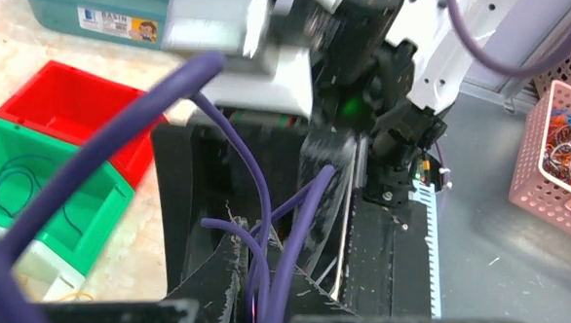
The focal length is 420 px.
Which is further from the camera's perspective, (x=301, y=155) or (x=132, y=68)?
(x=132, y=68)

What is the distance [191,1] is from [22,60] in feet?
1.998

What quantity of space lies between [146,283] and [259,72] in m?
0.375

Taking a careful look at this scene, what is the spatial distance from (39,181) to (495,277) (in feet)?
2.056

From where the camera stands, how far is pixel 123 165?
0.505 meters

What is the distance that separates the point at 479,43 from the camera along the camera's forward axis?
19.12 inches

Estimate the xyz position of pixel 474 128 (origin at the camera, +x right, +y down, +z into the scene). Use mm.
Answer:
(349, -60, 817)

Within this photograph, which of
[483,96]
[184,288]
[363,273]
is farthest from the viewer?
[483,96]

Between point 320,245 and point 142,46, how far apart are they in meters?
0.615

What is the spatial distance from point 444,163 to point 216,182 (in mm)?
595

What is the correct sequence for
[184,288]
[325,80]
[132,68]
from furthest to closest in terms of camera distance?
[132,68]
[325,80]
[184,288]

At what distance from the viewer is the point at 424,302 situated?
54.6 centimetres

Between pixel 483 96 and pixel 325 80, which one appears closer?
pixel 325 80

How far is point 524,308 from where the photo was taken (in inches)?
22.98

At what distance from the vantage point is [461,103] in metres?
0.861

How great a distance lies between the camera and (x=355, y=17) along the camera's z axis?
8.95 inches

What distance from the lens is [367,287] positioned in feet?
1.780

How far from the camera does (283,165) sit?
19.6 centimetres

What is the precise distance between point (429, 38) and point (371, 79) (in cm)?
7.1

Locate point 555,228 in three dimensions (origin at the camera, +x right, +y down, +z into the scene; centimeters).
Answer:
(42.7, 10.7, 69.7)

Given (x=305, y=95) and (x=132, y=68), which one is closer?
(x=305, y=95)

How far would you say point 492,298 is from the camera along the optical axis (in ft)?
1.906

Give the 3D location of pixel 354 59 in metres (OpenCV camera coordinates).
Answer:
(0.038, -0.058, 0.246)
